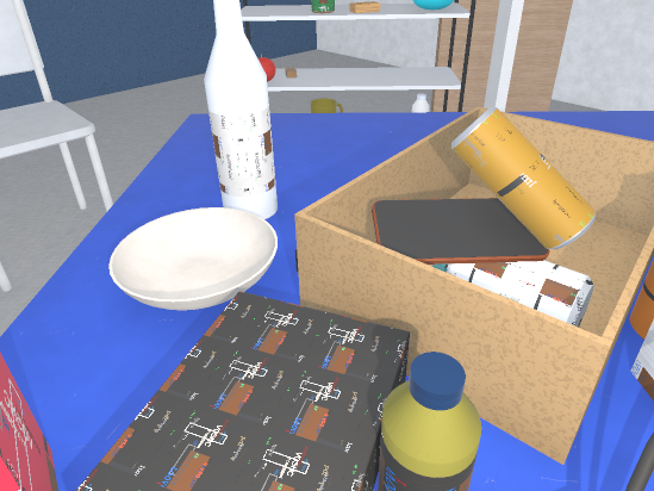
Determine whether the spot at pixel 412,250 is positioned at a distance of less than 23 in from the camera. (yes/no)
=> yes
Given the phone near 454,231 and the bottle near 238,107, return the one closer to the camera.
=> phone
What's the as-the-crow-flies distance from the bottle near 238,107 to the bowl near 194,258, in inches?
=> 7.4
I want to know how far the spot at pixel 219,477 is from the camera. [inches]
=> 11.7
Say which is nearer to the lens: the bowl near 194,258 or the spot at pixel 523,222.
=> spot at pixel 523,222
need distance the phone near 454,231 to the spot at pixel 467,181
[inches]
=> 11.6
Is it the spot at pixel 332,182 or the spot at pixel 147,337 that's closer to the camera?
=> spot at pixel 147,337
